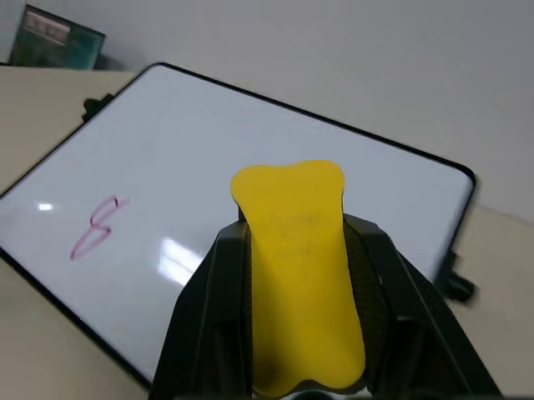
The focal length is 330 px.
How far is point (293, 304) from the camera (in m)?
0.086
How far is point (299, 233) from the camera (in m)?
0.093
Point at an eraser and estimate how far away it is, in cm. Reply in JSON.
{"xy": [299, 267], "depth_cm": 8.9}
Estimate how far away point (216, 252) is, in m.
0.077
